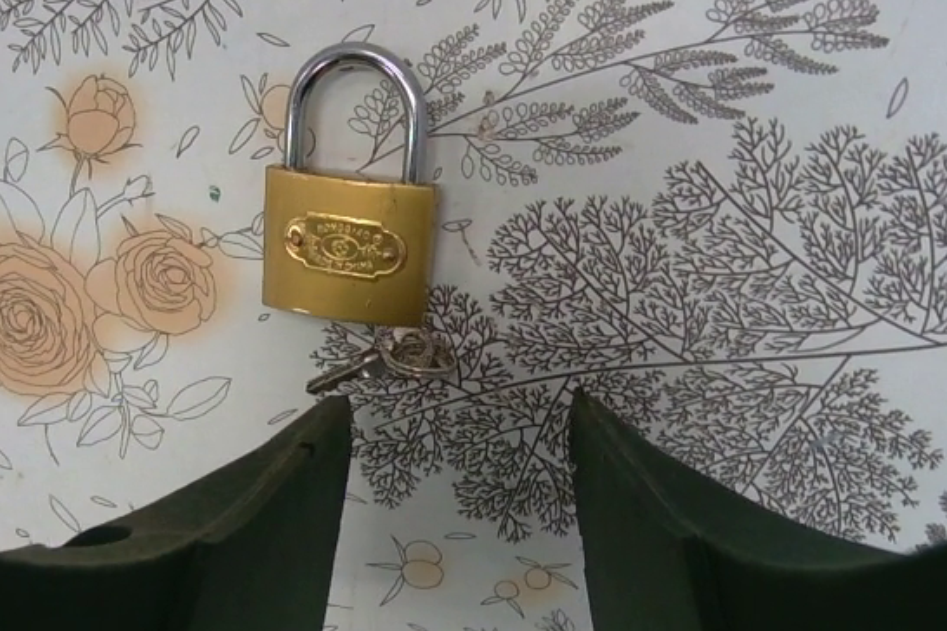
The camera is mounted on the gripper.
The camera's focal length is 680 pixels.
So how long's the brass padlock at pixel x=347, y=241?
0.058 m.
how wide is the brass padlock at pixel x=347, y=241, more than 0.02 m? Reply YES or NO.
YES.
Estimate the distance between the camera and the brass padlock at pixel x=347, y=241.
0.143 m.
